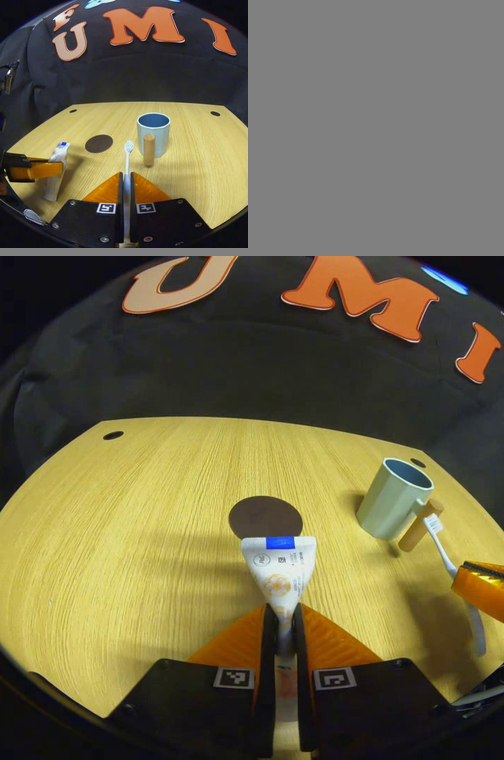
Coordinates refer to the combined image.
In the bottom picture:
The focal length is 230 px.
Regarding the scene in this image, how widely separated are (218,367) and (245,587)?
0.52 m

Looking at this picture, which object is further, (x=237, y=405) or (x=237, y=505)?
(x=237, y=405)

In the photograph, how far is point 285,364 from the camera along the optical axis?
0.42m

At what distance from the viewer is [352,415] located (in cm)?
52.7

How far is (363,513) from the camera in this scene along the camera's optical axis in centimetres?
27.0

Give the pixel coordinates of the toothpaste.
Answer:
[279, 571]

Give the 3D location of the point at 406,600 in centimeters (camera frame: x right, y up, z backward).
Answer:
(16.7, -11.8, -18.5)

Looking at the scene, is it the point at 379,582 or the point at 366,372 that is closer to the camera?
the point at 379,582

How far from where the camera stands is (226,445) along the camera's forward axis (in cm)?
41.7

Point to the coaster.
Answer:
(266, 515)

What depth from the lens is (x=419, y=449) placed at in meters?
0.58

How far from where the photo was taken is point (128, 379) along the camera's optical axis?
0.43 meters

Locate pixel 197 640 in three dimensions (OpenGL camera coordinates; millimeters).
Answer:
(-50, -124, -153)

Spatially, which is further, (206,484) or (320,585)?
(206,484)

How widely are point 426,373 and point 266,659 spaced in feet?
2.36

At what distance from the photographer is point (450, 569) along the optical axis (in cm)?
14.2

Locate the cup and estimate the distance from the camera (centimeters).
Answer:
(392, 498), 22.0 centimeters

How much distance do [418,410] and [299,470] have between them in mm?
475

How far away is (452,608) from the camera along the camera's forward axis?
0.17 m

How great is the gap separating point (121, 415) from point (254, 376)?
39.3 cm
